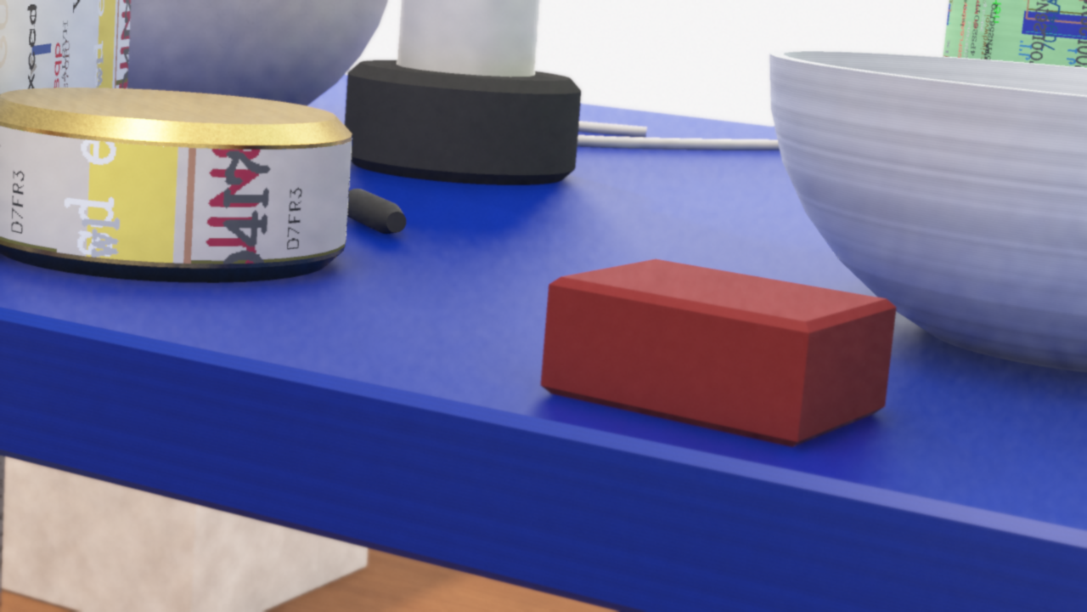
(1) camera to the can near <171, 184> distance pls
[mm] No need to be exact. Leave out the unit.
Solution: 410
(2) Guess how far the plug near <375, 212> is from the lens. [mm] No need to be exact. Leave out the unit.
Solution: 508
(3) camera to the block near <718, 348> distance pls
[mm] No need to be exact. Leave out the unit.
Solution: 321
